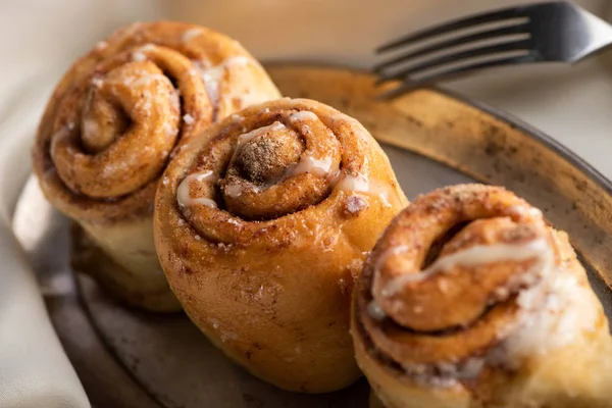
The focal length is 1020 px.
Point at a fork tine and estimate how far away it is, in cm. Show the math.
Position in the image: (458, 57)
Edges: (376, 82), (529, 41)
Apparent size = √((529 − 376)² + (82 − 41)²) = 158 px
Real size ≈ 4.9 cm
Distance = focal length × real size / apparent size = 1020 × 4.9 / 158 = 31.6 cm
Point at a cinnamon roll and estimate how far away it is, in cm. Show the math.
Position in the image: (276, 236)
Edges: (272, 383), (281, 99)
Apparent size = √((281 − 272)² + (383 − 99)²) = 284 px
Real size ≈ 6.5 cm
Distance = focal length × real size / apparent size = 1020 × 6.5 / 284 = 23.3 cm
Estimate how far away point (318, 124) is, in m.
0.239
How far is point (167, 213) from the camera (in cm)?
23.8
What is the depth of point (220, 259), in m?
0.227
